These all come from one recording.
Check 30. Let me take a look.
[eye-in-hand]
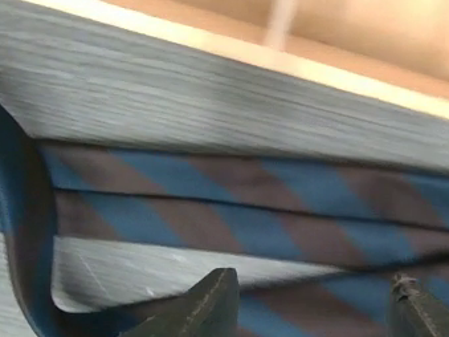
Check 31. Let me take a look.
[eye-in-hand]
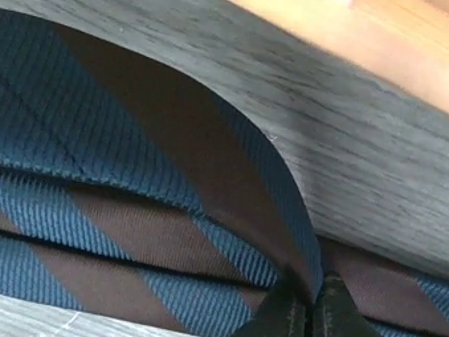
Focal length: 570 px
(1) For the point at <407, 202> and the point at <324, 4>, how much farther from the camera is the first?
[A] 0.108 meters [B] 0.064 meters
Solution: [B] 0.064 meters
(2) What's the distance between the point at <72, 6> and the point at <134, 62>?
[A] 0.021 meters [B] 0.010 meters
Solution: [A] 0.021 meters
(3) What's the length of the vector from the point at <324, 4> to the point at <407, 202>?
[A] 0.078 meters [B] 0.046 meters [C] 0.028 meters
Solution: [A] 0.078 meters
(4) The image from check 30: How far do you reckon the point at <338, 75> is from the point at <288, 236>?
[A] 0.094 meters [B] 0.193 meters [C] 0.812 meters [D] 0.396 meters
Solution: [A] 0.094 meters
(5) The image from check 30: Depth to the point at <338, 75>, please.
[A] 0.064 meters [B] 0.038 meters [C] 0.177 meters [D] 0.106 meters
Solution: [C] 0.177 meters
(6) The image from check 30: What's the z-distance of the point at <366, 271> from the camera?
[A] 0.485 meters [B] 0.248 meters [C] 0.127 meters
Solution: [B] 0.248 meters
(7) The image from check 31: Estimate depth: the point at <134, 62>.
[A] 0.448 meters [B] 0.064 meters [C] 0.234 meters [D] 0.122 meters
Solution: [D] 0.122 meters
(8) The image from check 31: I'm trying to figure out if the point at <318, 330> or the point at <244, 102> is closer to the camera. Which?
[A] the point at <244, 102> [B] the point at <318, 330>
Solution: [B] the point at <318, 330>
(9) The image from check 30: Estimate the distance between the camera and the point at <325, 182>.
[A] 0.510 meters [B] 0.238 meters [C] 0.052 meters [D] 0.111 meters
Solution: [B] 0.238 meters
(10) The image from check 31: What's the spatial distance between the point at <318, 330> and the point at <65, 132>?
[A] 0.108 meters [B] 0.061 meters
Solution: [B] 0.061 meters
